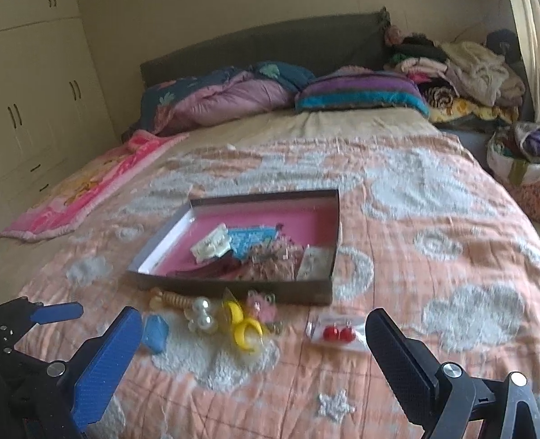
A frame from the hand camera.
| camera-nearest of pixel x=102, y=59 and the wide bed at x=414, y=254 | The wide bed at x=414, y=254 |
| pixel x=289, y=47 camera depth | 6.0 feet |
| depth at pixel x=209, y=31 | 6.6 feet |
